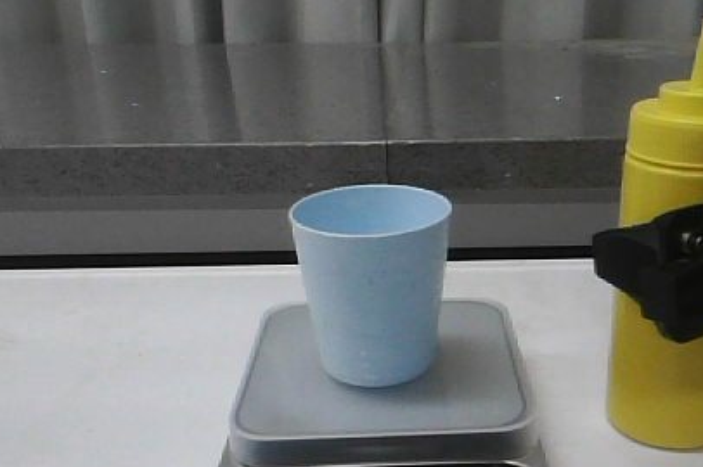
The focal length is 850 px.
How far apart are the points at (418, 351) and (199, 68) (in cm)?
97.4
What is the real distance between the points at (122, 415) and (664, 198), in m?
0.30
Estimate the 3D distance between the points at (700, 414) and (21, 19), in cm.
117.6
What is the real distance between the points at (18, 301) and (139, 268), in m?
0.09
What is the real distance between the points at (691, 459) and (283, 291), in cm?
32.5
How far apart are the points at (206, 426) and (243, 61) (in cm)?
89.4
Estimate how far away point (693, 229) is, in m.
0.33
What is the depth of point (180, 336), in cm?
54.8
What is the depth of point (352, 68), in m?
1.21
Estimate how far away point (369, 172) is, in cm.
63.3
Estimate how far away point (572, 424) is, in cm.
44.6
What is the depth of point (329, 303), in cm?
38.9
